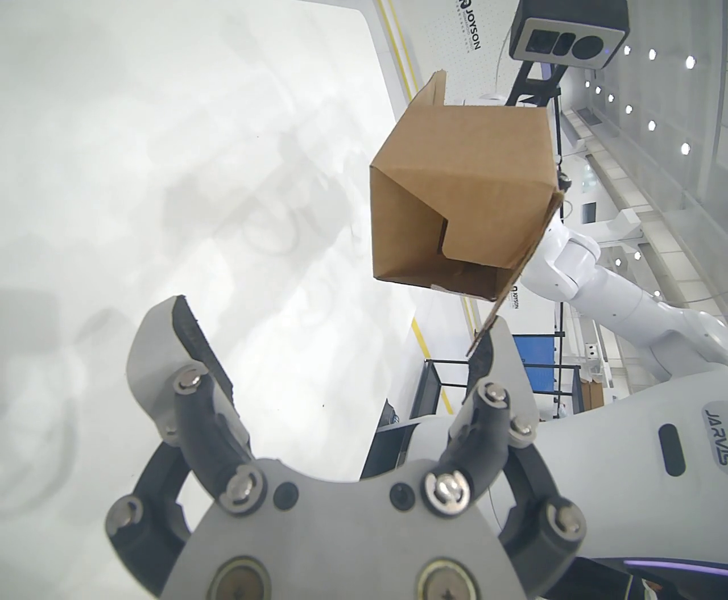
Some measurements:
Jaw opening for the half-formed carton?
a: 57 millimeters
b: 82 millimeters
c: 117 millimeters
b
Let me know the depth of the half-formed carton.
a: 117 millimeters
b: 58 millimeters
a
